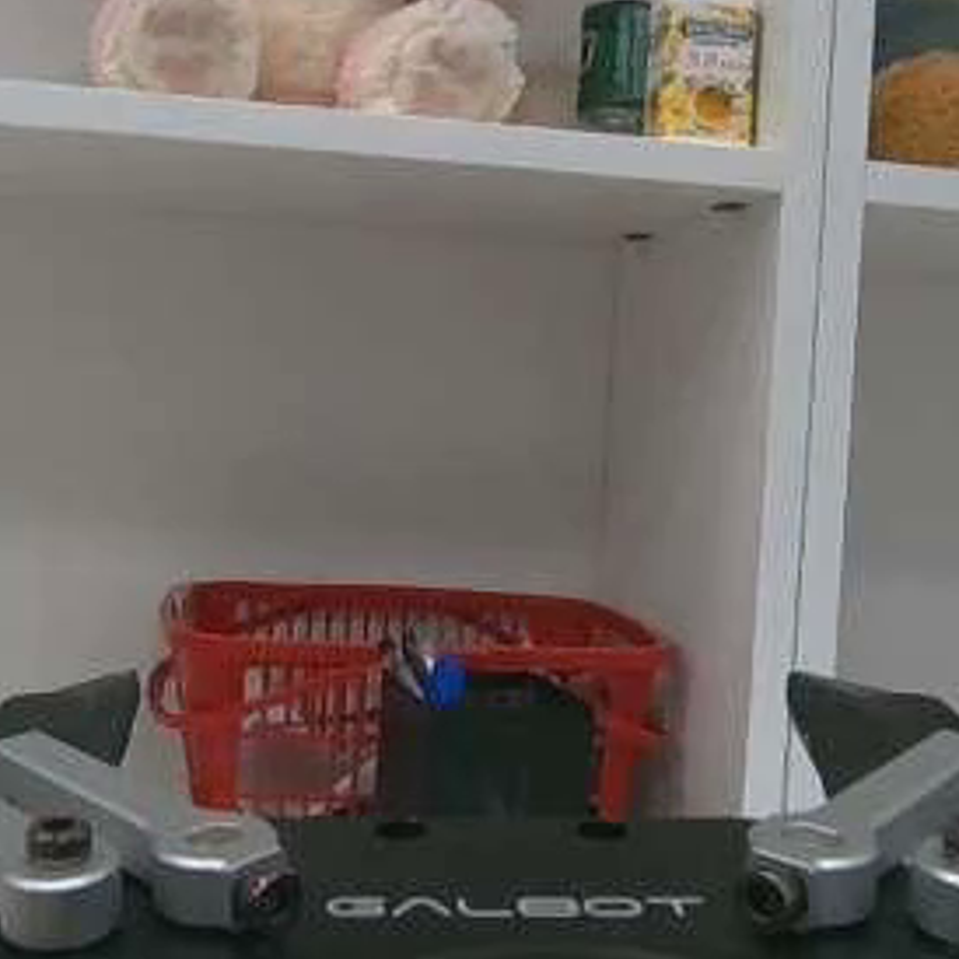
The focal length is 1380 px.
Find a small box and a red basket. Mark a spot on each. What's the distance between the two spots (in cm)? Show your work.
Small box: at (701, 22), depth ~ 62.0 cm
Red basket: at (271, 673), depth ~ 62.9 cm
Difference across the image ~ 35.5 cm
Depth difference = 62.9 - 62.0 = 0.9 cm
Total distance = sqrt(difference across the image**2 + depth difference**2) = sqrt(35.5**2 + 0.9**2) = 35.5 cm
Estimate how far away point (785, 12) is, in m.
0.603
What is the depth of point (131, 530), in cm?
78.7
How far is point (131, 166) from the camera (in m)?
0.634
